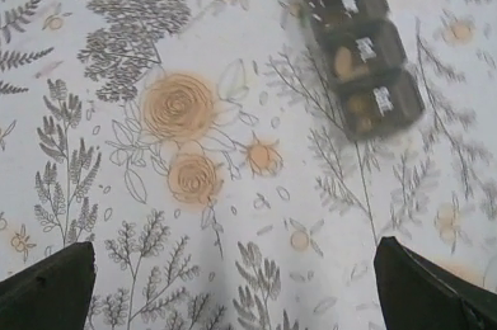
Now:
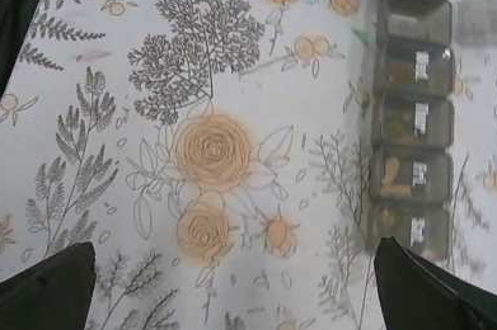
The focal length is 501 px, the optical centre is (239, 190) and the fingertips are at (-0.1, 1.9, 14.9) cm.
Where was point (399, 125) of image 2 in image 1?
[331, 14]
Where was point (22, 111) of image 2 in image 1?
[6, 136]
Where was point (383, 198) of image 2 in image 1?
[342, 85]
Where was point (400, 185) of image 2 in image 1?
[357, 68]
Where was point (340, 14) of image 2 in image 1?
out of view
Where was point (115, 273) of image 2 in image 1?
[127, 241]
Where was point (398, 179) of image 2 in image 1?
[354, 64]
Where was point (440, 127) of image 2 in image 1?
[373, 1]
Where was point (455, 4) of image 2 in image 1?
out of view
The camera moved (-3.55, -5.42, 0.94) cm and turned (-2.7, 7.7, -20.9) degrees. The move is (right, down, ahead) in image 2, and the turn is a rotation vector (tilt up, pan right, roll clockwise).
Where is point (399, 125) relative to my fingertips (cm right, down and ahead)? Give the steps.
Same point in image 1: (331, 14)
Lens distortion: small
Corrected for the turn = (331, 14) rotated by (2.7, -7.7, 20.9) degrees = (325, 24)
Parallax in y = 24 − 125 = -101 px
Pixels from centre = 24 − 190 = -166 px
Depth = (focal length × move down − pixels from centre × move ahead) / parallax = (501 × (-5.42) − (-166) × 0.94) / (-101) = (-2715.42 − (-156.04)) / (-101) = -2559.38 / (-101) = 25.3 cm
Right of the camera = (x − centre x) × depth / focal length = (399 − 239) × 25.3 / 501 = 8.1 cm
Down from the camera = (y − centre y) × depth / focal length = (125 − 190) × 25.3 / 501 = -3.3 cm
Offset = (right, down, depth) − fingertips = (8.1, -3.3, 25.3) − (-0.1, 1.9, 14.9) = (8.2, -5.2, 10.4) cm
If I closed now, would that point be between the fingertips? no
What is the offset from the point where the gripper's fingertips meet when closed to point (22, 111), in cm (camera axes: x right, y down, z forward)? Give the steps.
Same point in image 1: (6, 136)
Lens distortion: small
Corrected for the turn = (6, 136) rotated by (2.7, -7.7, 20.9) degrees = (-40, 8)
Parallax in y = 8 − 111 = -103 px
Pixels from centre = 8 − 190 = -182 px
Depth = (focal length × move down − pixels from centre × move ahead) / parallax = (501 × (-5.42) − (-182) × 0.94) / (-103) = (-2715.42 − (-171.08)) / (-103) = -2544.34 / (-103) = 24.7 cm
Right of the camera = (x − centre x) × depth / focal length = (22 − 239) × 24.7 / 501 = -10.7 cm
Down from the camera = (y − centre y) × depth / focal length = (111 − 190) × 24.7 / 501 = -3.9 cm
Offset = (right, down, depth) − fingertips = (-10.7, -3.9, 24.7) − (-0.1, 1.9, 14.9) = (-10.6, -5.8, 9.8) cm
If I closed now, would that point be between the fingertips? no
